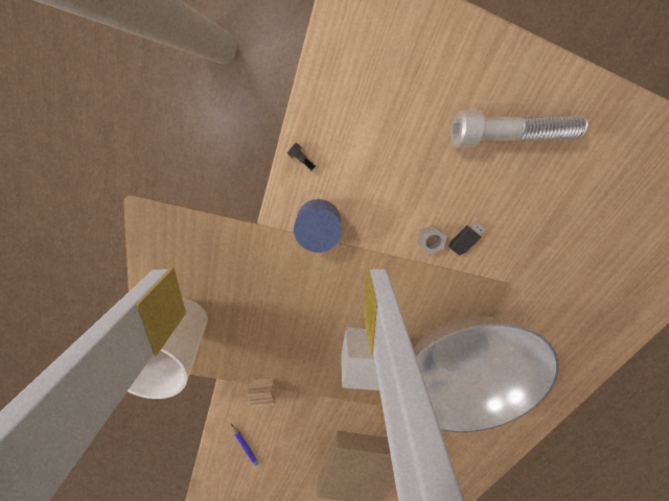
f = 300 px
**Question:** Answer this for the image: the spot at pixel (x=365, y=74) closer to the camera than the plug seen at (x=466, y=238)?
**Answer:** yes

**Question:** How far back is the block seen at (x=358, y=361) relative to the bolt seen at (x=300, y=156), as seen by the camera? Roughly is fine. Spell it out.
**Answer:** six centimetres

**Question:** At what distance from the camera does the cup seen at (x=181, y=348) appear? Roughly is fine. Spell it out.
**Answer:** thirty centimetres

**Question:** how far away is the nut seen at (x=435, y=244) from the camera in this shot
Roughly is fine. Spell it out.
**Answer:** thirty-three centimetres

